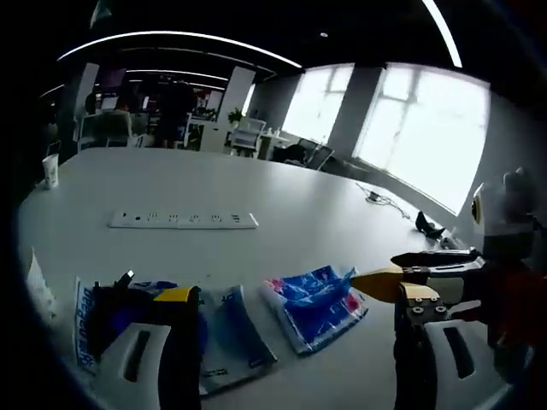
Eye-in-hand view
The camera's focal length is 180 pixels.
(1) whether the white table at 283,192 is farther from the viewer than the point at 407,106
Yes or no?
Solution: No.
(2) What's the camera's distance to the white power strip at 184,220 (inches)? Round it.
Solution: Roughly 11 in from the viewpoint.
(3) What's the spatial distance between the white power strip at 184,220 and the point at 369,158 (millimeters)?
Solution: Approximately 2519 mm.
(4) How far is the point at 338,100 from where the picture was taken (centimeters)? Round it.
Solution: Roughly 279 cm.
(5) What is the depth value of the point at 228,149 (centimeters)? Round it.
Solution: 275 cm or so.
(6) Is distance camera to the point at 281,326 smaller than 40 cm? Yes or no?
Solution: Yes.
